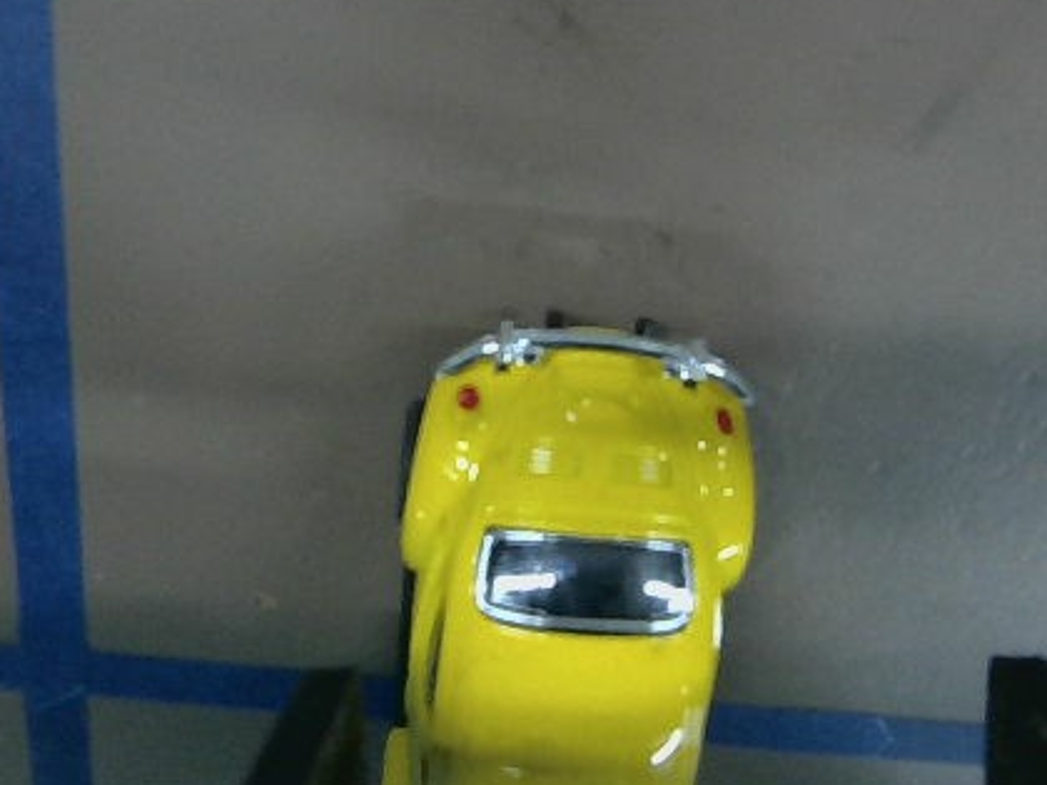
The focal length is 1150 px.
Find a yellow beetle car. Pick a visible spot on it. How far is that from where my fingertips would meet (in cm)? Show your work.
Where the fingertips would meet: pixel (671, 706), depth ≈ 16.0 cm
Yellow beetle car: pixel (582, 482), depth ≈ 14.0 cm
Forward = object depth - fingertip depth = 14.0 - 16.0 = -2.0 cm
Right of the fingertips ≈ -1.2 cm
Down from the fingertips ≈ -3.5 cm
Total distance = sqrt(forward^2 + right^2 + down^2) = sqrt((-2.0)^2 + (-1.2)^2 + (-3.5)^2) = 4.2 cm
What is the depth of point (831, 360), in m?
0.166
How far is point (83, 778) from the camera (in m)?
0.198
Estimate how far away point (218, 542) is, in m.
0.178
